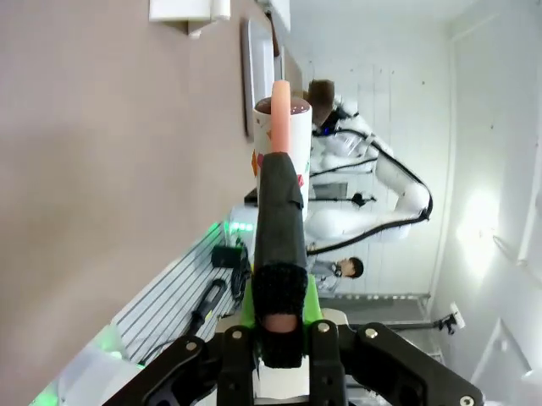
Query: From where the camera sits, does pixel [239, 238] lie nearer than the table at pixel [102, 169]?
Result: Nope.
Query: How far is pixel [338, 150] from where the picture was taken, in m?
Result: 1.230 m.
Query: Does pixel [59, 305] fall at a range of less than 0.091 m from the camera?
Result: Nope.
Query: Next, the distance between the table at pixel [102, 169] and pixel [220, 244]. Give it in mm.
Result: 738 mm.
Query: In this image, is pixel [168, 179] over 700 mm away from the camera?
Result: Nope.
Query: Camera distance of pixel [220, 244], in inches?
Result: 39.7 in.
